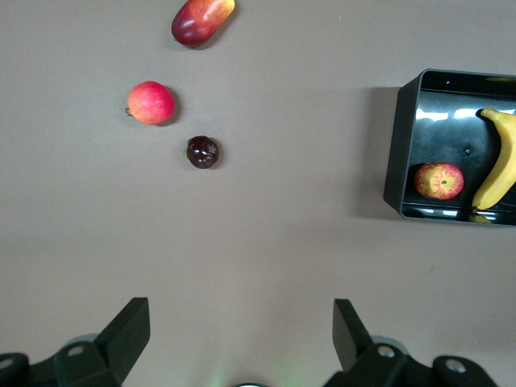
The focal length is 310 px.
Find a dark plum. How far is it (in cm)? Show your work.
Location: (202, 151)
Edge pixels: (190, 139), (214, 163)
Span in the image = sqrt((214 - 190)^2 + (163 - 139)^2) = 34 px
Real span: about 6.2 cm
Depth = focal length * real span / span in the image = 310 * 6.2 / 34 = 56.5 cm
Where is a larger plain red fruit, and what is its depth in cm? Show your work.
Location: (150, 103)
Edge pixels: (129, 92), (173, 114)
Span in the image = sqrt((173 - 129)^2 + (114 - 92)^2) = 49 px
Real span: about 8.2 cm
Depth = focal length * real span / span in the image = 310 * 8.2 / 49 = 51.9 cm
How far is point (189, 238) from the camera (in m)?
0.643
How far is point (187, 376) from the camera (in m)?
0.695
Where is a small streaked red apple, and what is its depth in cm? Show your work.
Location: (440, 181)
Edge pixels: (439, 162), (439, 199)
Span in the image = 199 - 162 = 37 px
Real span: about 6.6 cm
Depth = focal length * real span / span in the image = 310 * 6.6 / 37 = 55.3 cm
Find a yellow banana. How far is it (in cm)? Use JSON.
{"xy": [500, 161], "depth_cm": 58.7}
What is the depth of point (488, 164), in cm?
60.7
